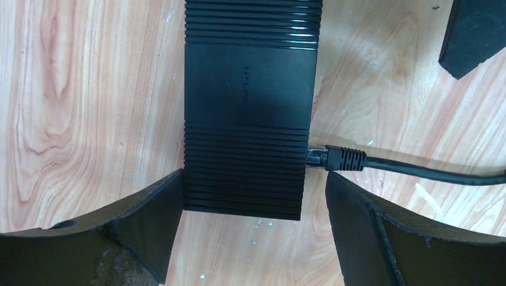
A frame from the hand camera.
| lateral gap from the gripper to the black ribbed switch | left 0.4 centimetres |
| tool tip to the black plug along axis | 0.8 centimetres |
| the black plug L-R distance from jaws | right 4.8 centimetres |
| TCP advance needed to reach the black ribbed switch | 1.3 centimetres |
